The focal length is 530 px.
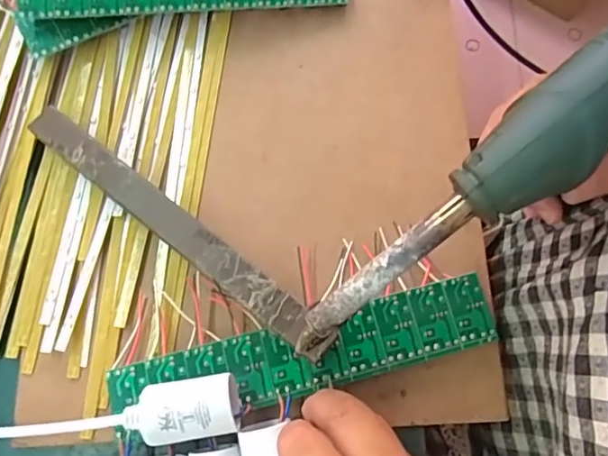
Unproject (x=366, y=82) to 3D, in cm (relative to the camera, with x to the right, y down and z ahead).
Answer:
(4.1, -9.5, 34.5)

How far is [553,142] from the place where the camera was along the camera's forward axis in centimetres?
19.8

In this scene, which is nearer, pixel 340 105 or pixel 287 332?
pixel 287 332

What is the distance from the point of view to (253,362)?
0.281m

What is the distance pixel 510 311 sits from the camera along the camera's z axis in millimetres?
308

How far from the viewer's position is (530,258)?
1.029 ft

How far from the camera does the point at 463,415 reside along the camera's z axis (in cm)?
28.3

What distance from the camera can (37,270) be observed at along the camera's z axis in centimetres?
30.7

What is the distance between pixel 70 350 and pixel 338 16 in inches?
10.34

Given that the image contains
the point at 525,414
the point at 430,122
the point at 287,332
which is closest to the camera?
the point at 287,332

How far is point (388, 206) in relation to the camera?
31.8 centimetres

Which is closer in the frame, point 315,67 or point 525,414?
point 525,414

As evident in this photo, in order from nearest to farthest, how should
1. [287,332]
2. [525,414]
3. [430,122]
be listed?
[287,332]
[525,414]
[430,122]

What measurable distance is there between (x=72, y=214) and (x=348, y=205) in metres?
0.164

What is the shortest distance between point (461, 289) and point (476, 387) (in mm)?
54

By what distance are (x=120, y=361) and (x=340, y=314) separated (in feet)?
0.442

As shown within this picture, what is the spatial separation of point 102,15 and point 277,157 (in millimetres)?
138

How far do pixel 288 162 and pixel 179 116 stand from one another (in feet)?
0.249

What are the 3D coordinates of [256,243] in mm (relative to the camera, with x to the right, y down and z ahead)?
(-28, 9, 315)

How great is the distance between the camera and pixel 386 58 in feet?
1.143

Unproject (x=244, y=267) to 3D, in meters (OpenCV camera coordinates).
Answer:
(-0.032, 0.021, 0.282)

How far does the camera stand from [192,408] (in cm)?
24.6
